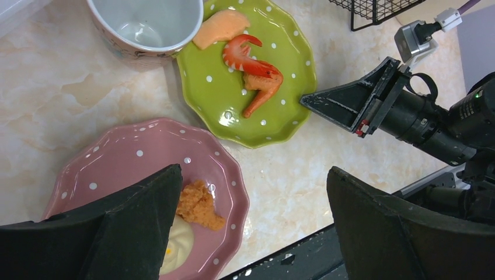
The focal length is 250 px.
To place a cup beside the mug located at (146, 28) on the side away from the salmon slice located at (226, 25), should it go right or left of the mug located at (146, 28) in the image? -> left
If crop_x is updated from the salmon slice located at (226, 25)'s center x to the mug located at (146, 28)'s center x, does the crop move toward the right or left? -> left
